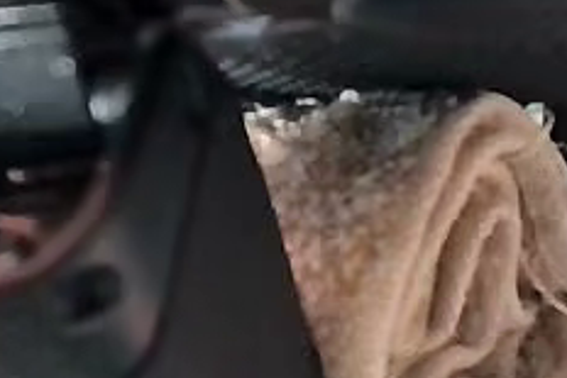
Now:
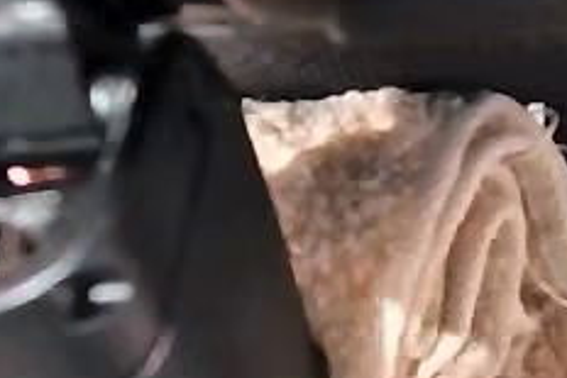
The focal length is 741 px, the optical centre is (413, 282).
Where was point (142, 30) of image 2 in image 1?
on the gripper
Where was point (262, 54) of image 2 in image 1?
on the gripper
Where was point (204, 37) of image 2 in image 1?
on the gripper
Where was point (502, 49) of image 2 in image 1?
on the gripper
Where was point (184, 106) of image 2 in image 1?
on the gripper
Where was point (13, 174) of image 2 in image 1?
moved
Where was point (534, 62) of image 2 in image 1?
on the gripper
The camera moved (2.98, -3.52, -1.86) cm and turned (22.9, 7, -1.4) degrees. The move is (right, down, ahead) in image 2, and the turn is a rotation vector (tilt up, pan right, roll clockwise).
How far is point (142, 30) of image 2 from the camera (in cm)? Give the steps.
Same point in image 1: it moves with the camera, so can't triangulate
Depth by eye ≈ 5.8 cm
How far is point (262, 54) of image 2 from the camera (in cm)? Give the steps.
Same point in image 1: it moves with the camera, so can't triangulate
Depth by eye ≈ 7.6 cm
